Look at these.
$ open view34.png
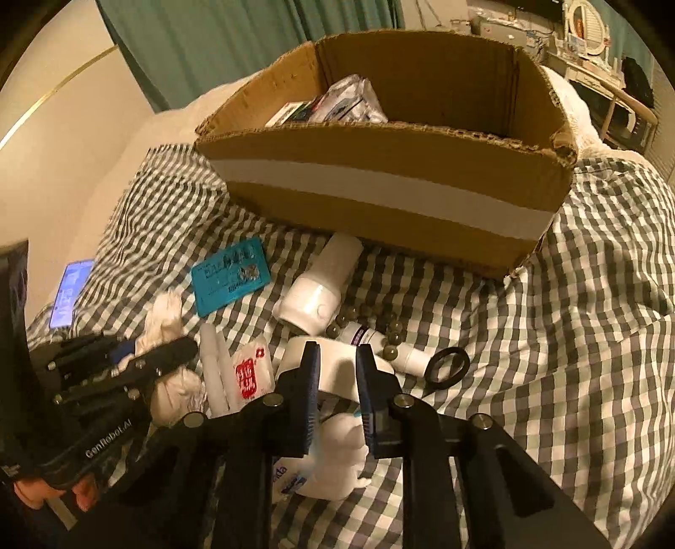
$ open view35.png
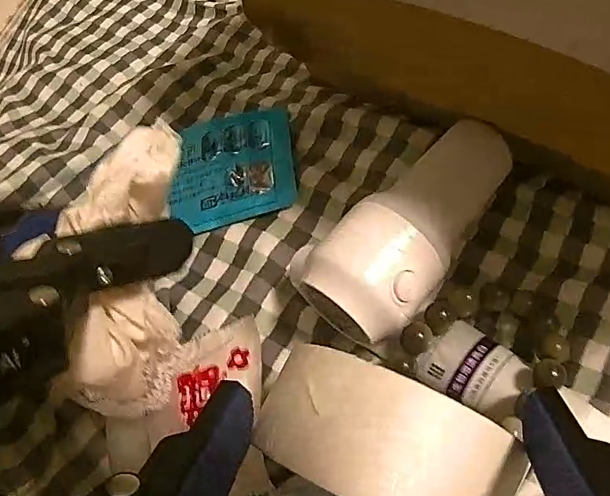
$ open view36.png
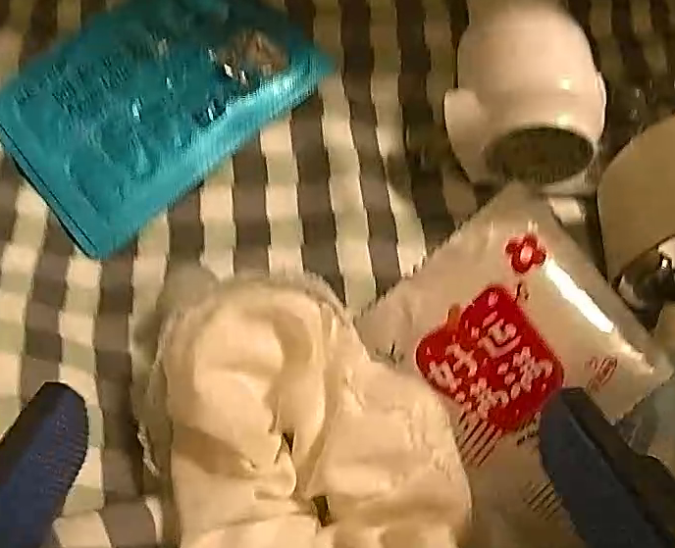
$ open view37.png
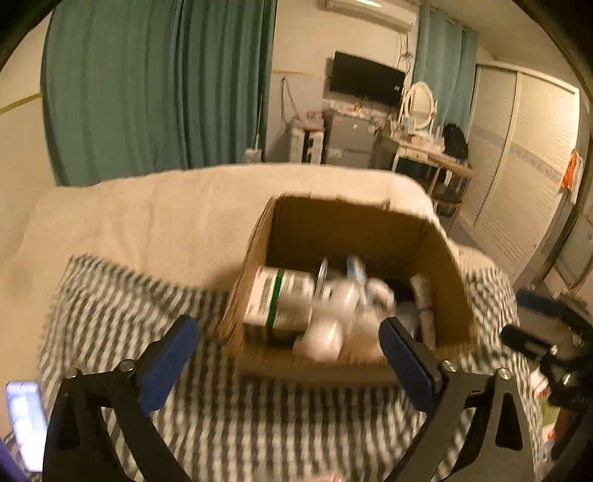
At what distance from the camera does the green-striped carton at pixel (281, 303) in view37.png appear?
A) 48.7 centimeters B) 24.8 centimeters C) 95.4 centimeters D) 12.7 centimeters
B) 24.8 centimeters
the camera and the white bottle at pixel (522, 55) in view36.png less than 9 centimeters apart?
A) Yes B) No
B) No
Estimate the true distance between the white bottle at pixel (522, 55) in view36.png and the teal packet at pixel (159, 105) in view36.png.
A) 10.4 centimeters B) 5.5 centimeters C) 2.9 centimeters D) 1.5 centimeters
A) 10.4 centimeters
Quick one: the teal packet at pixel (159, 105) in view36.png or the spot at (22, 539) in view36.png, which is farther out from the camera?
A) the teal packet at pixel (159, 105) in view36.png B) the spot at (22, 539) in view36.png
A) the teal packet at pixel (159, 105) in view36.png
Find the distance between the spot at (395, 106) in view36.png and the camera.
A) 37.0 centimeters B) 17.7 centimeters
B) 17.7 centimeters
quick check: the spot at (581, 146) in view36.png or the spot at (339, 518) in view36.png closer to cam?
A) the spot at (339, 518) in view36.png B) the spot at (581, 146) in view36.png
A) the spot at (339, 518) in view36.png
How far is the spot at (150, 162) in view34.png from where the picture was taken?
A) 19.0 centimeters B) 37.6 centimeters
B) 37.6 centimeters
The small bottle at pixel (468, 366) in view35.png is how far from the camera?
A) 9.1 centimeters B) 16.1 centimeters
B) 16.1 centimeters
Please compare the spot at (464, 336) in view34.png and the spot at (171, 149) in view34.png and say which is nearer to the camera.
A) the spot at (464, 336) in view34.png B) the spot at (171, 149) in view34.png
A) the spot at (464, 336) in view34.png
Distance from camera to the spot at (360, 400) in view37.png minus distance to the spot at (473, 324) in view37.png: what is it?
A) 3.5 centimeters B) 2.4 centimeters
A) 3.5 centimeters
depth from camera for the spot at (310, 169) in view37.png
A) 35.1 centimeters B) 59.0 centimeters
B) 59.0 centimeters
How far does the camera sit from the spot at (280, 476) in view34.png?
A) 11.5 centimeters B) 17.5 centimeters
A) 11.5 centimeters
